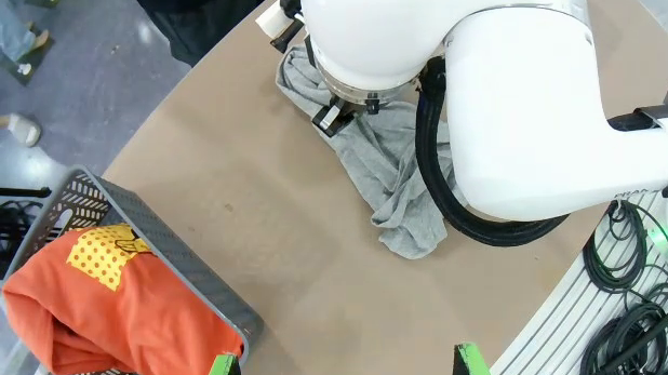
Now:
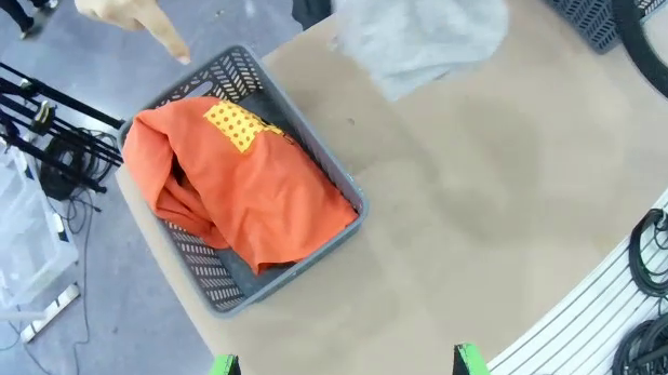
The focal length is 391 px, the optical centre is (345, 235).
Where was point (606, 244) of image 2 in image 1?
[551, 277]
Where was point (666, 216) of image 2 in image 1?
[621, 203]
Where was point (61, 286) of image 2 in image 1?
[33, 364]
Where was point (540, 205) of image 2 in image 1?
[465, 255]
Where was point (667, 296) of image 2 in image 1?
[632, 288]
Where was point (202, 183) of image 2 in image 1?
[89, 331]
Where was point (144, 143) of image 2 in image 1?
[20, 313]
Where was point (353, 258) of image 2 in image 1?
[266, 359]
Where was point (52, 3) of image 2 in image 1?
out of view
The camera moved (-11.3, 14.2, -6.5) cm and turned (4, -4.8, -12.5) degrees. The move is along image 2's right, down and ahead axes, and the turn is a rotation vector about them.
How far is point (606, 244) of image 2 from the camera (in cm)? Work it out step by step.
In image 1: (551, 277)
Lens distortion: too large to triangulate
Depth ≈ 52.8 cm
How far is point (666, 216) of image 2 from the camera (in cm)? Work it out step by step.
In image 1: (621, 203)
Lens distortion: too large to triangulate
Depth ≈ 64.1 cm
